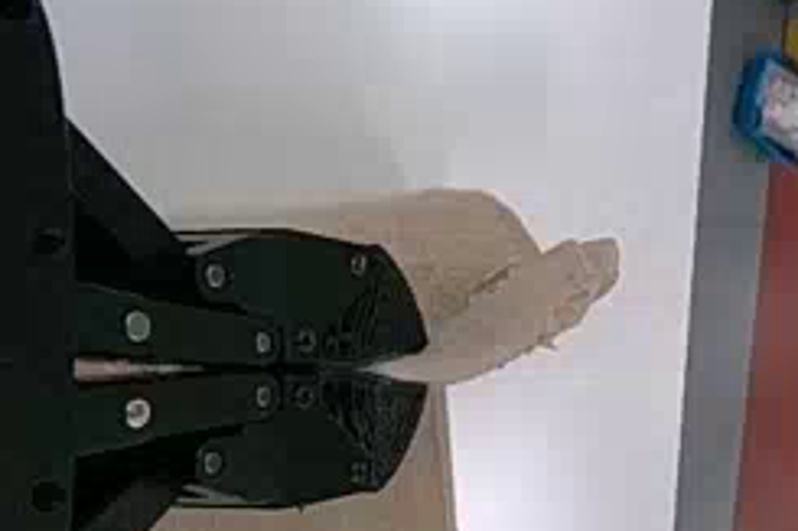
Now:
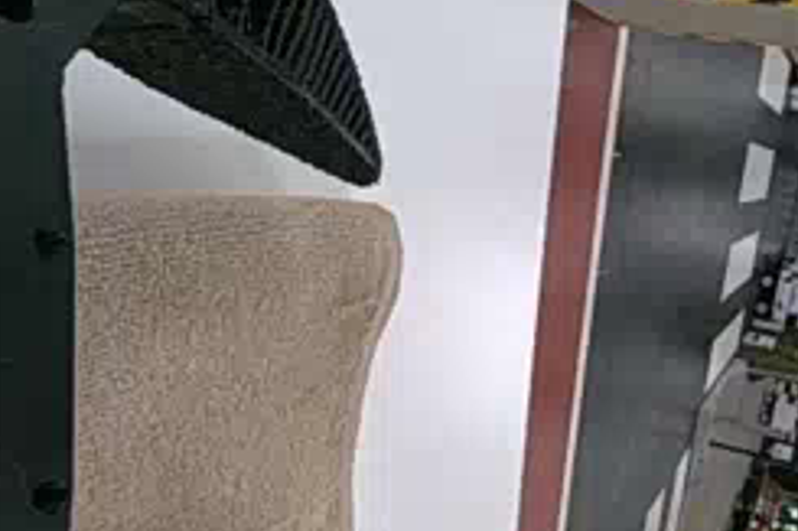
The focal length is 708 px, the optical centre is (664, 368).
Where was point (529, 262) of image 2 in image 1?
[663, 361]
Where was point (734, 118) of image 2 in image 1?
out of view
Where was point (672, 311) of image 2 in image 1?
out of view
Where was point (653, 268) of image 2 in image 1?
out of view
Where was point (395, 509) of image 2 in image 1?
out of view
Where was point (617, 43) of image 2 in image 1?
out of view
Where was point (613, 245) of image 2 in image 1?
out of view
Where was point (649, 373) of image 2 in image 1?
out of view
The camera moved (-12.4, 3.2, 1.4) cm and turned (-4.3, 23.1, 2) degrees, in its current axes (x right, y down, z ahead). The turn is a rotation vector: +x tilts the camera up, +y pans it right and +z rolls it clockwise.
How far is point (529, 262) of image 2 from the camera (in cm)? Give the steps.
Match in image 1: (663, 361)
Lens distortion: small
With the camera's turn undone = (663, 361) rotated by (4.3, -23.1, -2) degrees = (359, 309)
Shift in x = 359 - 529 = -170 px
Pixels from centre = 359 - 664 = -305 px
Depth = (focal length * move right - pixels from centre * move ahead) / shift = (708 * (-12.4) - (-305) * 1.4) / (-170) = (-8779.2 - (-427)) / (-170) = -8352.2 / (-170) = 49.1 cm
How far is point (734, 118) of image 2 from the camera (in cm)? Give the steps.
Match in image 1: out of view, so can't triangulate
Estimated depth ~ 549.8 cm
